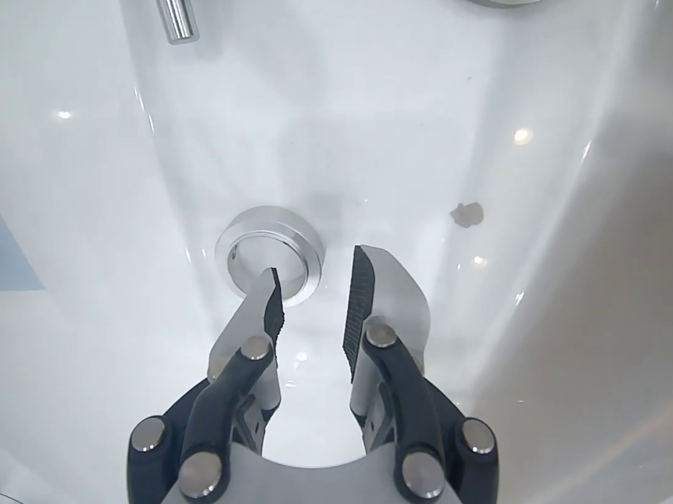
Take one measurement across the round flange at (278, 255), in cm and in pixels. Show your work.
Actual span ~ 5.3 cm
Edge pixels: (217, 243), (322, 264)
Apparent span = sqrt((322 - 217)**2 + (264 - 243)**2) = 107 px
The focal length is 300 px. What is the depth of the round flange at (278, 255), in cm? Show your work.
Distance = focal length * actual span / apparent span = 300 * 5.3 / 107 = 14.9 cm
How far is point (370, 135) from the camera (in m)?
0.12
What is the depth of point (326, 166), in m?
0.13
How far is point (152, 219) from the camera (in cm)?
15.1
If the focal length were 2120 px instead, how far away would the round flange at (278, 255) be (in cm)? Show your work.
Distance = focal length * actual span / apparent span = 2120 * 5.3 / 107 = 105.0 cm
